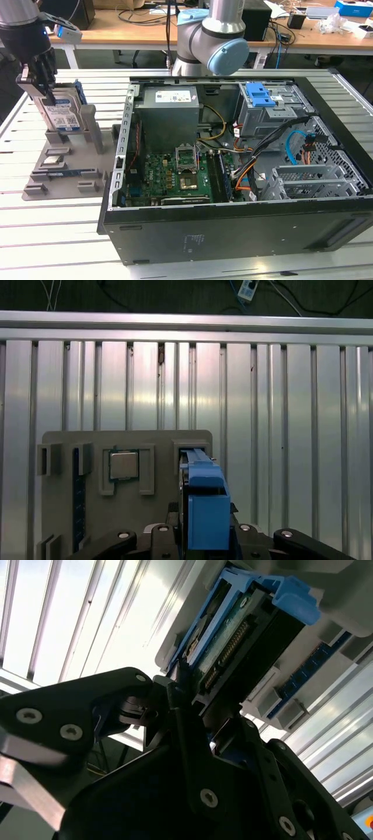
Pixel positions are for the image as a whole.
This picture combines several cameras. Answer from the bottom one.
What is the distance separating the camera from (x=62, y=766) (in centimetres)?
6.3

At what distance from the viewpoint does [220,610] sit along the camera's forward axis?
14.5cm

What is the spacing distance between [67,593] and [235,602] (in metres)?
0.211

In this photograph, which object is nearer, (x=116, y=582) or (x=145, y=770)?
(x=145, y=770)

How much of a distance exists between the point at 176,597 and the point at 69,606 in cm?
12.3

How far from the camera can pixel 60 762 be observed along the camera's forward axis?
62 millimetres

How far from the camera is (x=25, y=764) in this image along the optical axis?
6.2 cm

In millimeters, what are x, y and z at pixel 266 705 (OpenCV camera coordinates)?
(103, 8, 295)

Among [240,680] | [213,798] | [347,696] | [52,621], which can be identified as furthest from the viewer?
[347,696]

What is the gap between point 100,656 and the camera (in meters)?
0.293

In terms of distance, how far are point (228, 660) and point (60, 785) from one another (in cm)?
8.2

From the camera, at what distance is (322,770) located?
14.97 inches

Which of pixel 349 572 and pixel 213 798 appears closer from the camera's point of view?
pixel 213 798

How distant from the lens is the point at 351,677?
29.1cm

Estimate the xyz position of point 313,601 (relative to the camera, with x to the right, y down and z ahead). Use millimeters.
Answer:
(48, -37, 86)

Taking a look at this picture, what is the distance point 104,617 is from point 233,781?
0.815 ft

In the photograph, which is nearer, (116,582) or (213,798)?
(213,798)

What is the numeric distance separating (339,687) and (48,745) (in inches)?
13.30

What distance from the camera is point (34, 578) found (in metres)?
0.247

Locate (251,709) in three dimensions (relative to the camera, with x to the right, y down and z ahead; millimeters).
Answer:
(88, 14, 310)

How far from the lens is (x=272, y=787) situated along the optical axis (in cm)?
8.0

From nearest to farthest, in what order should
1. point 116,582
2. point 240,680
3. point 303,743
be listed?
1. point 240,680
2. point 116,582
3. point 303,743

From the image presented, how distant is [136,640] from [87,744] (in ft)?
0.755
